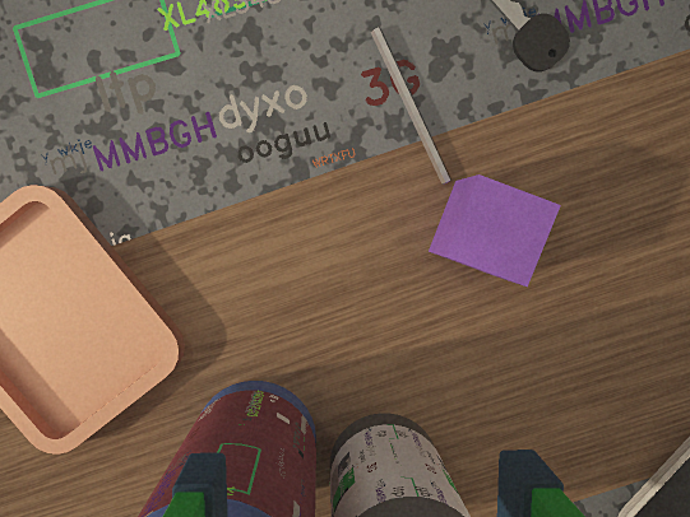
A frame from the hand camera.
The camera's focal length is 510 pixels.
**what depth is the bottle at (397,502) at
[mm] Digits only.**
183

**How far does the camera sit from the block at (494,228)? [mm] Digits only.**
222

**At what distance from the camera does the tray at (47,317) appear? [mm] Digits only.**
249

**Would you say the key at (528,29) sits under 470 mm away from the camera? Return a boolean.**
True

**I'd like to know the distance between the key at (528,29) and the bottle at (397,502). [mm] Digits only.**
219

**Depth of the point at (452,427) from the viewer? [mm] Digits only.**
267

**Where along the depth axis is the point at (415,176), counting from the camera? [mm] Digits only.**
256

